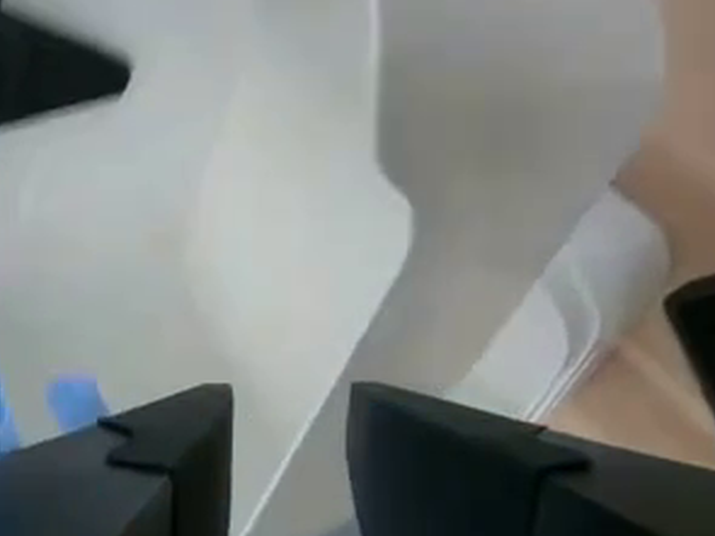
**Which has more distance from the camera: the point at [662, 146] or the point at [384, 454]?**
The point at [662, 146].

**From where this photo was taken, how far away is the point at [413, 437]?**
Approx. 3.4 inches.

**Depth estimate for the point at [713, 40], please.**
Approx. 13.7 inches.

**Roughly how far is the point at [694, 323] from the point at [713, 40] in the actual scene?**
Approx. 4.6 inches.

